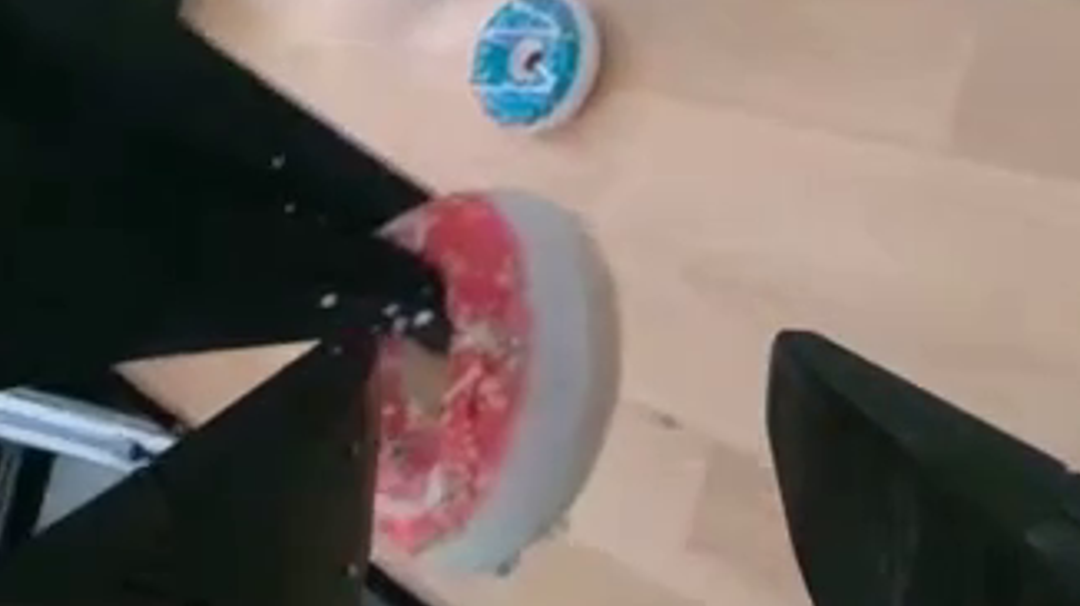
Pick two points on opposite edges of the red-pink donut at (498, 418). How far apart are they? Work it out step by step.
Physical size ≈ 4.2 cm
Edge pixels: (496, 193), (496, 567)
Size in the image = 567 - 193 = 374 px
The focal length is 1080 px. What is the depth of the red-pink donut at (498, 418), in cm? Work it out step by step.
Distance = focal length × physical size / size in the image = 1080 × 4.2 / 374 = 12.1 cm
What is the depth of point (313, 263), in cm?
12.7
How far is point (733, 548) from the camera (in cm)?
30.4
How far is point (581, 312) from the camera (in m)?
0.118
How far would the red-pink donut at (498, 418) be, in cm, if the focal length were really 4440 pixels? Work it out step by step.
Distance = focal length × physical size / size in the image = 4440 × 4.2 / 374 = 49.9 cm
